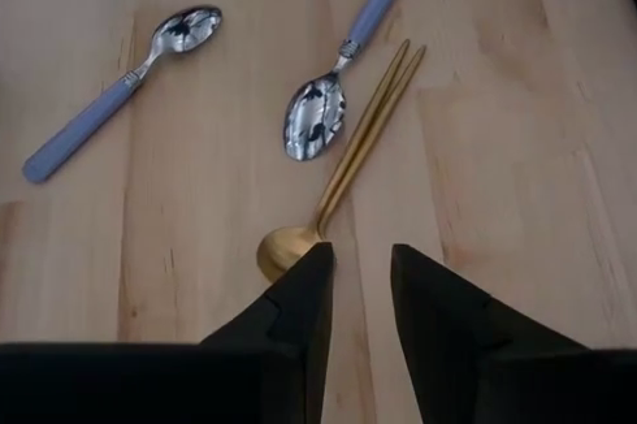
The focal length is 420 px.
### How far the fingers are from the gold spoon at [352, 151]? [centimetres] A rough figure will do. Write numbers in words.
fifteen centimetres

